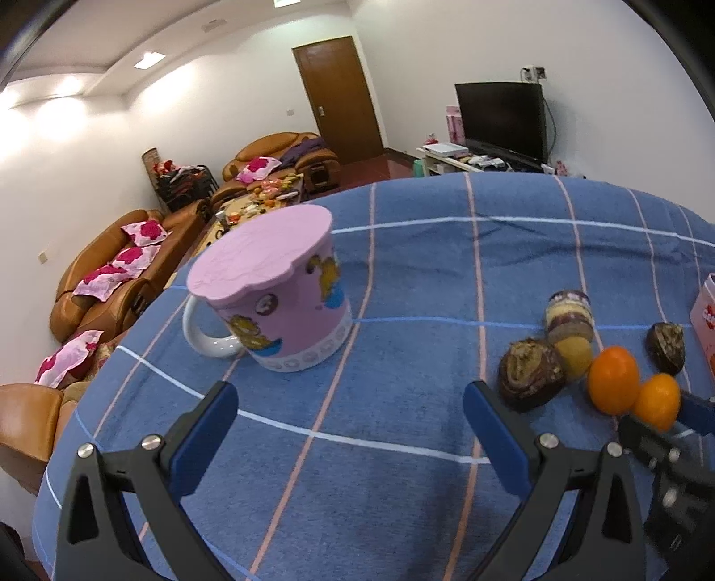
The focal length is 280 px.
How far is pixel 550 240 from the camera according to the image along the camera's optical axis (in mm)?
169

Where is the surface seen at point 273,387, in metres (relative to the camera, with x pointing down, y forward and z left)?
(0.055, 0.175, 0.052)

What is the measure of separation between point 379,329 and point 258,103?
164.51 inches

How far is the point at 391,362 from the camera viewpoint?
0.166 m

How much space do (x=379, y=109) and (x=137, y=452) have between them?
438.9 centimetres

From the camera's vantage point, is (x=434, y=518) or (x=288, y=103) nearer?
(x=434, y=518)

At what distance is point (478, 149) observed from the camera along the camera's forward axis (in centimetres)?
148.9

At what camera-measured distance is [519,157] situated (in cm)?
114.2

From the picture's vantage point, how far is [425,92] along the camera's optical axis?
6.612 ft

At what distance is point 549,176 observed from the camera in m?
0.180

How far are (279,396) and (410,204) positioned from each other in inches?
7.30

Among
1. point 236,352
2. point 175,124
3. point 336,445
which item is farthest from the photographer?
point 175,124

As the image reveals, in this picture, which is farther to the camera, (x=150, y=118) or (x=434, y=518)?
(x=150, y=118)

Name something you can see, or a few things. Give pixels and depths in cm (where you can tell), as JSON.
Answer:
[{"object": "pink mug", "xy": [277, 294], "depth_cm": 13.8}, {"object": "fruits", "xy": [612, 380]}]

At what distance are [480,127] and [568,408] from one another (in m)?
1.891

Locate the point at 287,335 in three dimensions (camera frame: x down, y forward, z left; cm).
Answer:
(1.8, 15.8, 3.7)

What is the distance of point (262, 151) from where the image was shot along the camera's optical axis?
9.931 feet

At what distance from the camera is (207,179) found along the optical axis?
124.85 inches
